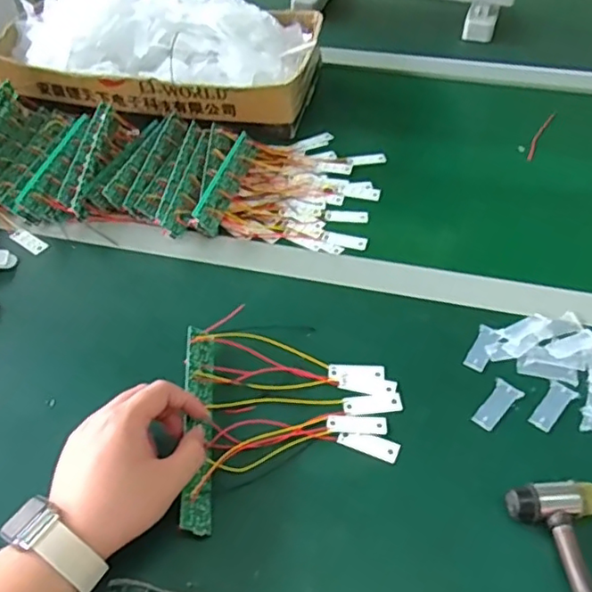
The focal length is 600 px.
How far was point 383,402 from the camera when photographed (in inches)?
19.32

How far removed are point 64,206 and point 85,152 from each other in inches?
3.29

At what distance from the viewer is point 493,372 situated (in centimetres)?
50.9

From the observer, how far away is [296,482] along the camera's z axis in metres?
0.445

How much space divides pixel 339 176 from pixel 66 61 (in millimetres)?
401

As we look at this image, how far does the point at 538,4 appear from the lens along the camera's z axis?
103.1 cm

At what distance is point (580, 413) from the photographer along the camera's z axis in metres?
0.481

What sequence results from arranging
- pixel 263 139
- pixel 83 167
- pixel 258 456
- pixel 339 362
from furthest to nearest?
pixel 263 139 > pixel 83 167 > pixel 339 362 > pixel 258 456

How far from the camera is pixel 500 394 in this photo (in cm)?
49.3

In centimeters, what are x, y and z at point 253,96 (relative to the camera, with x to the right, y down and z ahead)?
(-5.1, -24.1, 71.9)

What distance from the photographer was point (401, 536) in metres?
0.421

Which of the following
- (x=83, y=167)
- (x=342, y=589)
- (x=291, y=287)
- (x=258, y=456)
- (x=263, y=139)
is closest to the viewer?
(x=342, y=589)

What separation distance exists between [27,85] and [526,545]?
75.8 centimetres

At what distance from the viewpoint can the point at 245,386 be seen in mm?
499

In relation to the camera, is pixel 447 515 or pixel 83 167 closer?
pixel 447 515

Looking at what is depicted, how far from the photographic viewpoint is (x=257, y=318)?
538 millimetres

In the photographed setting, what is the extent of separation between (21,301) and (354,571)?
0.384m

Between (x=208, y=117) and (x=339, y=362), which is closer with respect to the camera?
(x=339, y=362)

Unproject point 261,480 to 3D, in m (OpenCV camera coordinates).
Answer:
(-0.026, 0.138, 0.445)

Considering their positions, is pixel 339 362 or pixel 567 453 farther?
pixel 339 362

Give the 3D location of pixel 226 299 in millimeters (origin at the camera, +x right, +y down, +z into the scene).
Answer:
(-64, 3, 551)

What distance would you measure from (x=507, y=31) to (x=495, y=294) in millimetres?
604

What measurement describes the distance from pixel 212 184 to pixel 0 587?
42.7cm
